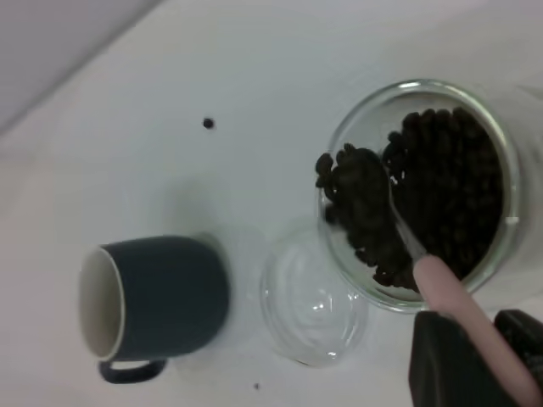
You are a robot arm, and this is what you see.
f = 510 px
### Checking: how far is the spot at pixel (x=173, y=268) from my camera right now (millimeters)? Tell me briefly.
From the viewpoint of this photo, the spot at pixel (x=173, y=268) is 365 millimeters away.

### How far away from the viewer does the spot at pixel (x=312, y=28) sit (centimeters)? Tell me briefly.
The estimated depth of the spot at pixel (x=312, y=28) from the camera is 33.7 centimeters.

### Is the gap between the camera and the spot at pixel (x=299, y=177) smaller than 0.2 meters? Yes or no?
no

